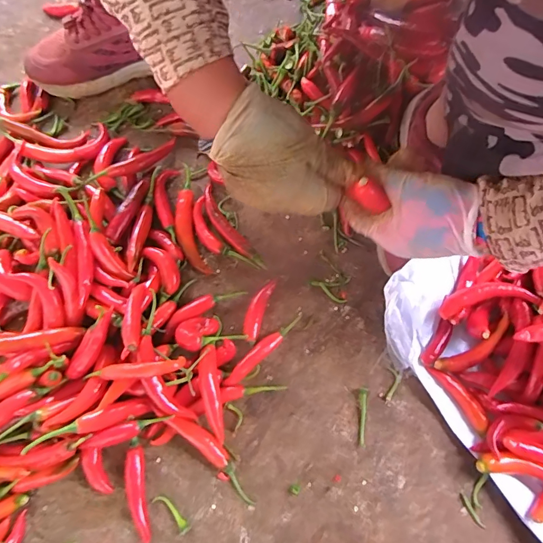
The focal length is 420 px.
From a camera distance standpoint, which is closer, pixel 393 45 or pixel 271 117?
pixel 271 117

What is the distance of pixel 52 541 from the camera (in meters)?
0.427

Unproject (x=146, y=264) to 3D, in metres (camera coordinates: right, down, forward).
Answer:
(-0.142, -0.009, 0.485)

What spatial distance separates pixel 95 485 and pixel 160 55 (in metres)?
0.399

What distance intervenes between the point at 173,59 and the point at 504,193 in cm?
24.2

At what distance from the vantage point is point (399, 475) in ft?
1.376

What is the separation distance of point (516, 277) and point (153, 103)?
1.664ft

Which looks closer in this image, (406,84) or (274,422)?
(274,422)

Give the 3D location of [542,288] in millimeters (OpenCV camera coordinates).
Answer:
(273, 17, 409)

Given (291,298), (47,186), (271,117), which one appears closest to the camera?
(271,117)

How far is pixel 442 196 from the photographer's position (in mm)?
300

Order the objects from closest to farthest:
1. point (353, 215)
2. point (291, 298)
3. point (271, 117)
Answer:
1. point (271, 117)
2. point (353, 215)
3. point (291, 298)

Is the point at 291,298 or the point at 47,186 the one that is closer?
the point at 291,298

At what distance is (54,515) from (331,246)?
0.400 m

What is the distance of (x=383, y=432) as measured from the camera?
431 millimetres

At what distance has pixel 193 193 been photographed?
0.525m

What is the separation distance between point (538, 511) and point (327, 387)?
0.221 meters

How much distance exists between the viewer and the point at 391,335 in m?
0.410

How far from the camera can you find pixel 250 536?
0.413 meters

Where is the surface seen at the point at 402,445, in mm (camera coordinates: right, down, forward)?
(135, 178, 427)

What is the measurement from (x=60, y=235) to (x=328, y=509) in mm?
397

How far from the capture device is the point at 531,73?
0.572ft

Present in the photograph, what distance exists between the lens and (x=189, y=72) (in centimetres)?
28.0
